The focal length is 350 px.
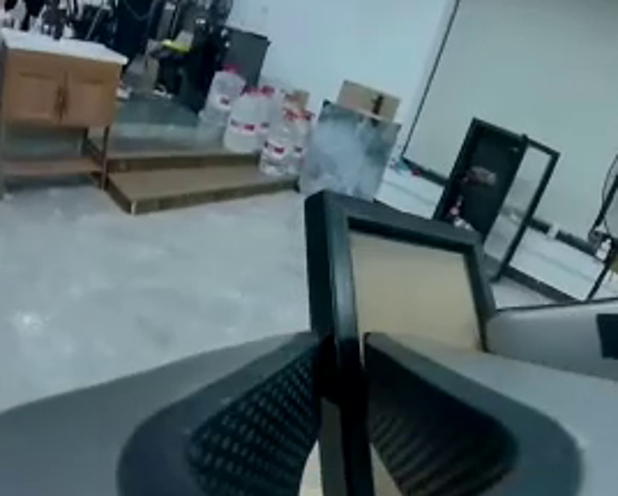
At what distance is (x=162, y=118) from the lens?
8.664 ft

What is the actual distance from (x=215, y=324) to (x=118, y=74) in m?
1.37

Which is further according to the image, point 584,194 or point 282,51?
point 282,51

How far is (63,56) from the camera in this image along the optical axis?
1.34 m

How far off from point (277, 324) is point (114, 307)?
651 mm

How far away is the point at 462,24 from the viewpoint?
2.40m

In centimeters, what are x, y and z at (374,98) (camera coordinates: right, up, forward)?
(56.5, 130.2, 279.0)

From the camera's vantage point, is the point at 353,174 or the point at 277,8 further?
the point at 277,8

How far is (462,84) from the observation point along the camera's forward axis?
256.3 cm

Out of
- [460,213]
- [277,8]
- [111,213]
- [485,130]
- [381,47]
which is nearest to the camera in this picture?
[111,213]

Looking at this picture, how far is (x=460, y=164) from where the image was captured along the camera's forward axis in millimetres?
2183

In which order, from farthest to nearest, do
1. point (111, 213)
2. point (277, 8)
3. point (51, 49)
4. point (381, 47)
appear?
point (277, 8), point (381, 47), point (111, 213), point (51, 49)

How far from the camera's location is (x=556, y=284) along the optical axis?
2403 mm

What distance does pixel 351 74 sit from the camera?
116.73 inches

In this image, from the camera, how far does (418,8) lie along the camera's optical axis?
2435mm

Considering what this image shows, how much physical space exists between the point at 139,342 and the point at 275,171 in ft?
6.29

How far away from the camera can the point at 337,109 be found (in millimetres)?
2510

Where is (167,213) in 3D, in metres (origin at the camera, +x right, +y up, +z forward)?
(-0.836, 0.184, 1.998)

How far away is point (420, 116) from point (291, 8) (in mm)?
1875

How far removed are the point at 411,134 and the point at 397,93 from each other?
0.41 m

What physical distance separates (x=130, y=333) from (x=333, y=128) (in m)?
2.02

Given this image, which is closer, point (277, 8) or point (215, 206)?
point (215, 206)

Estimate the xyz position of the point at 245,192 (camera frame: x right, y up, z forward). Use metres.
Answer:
(-0.467, 0.395, 2.508)
